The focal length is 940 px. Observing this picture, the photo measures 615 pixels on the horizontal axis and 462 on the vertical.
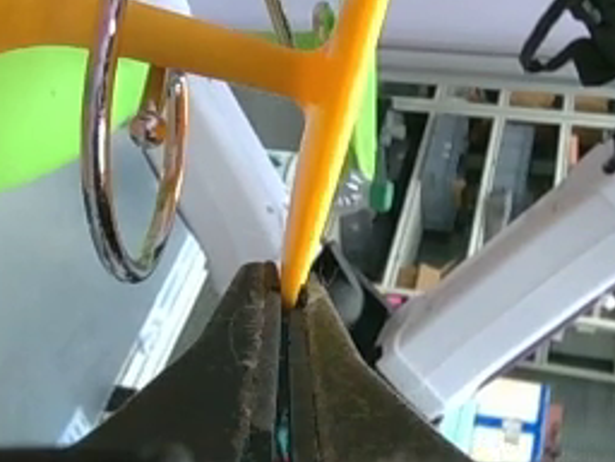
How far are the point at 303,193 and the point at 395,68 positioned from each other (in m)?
0.779

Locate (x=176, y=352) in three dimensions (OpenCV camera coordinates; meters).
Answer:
(-0.143, 0.131, 1.034)

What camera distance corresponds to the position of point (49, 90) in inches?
9.65

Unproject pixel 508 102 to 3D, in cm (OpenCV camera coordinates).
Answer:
(120.8, -78.1, 565.8)

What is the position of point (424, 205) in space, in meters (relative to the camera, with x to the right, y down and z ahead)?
(0.635, -0.145, 5.173)

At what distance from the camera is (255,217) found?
1.776 feet

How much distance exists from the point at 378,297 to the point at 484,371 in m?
0.089

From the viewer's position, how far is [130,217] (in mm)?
905

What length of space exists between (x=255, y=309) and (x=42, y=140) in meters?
0.154

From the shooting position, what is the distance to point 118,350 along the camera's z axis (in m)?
0.911

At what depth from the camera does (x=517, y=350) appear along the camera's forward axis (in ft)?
1.744

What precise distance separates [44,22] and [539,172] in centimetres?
527.9

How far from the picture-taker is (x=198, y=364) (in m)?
0.100

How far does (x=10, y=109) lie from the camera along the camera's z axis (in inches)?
9.56

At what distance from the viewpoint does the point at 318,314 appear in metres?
0.120

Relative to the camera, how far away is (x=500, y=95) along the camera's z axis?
570.3 cm
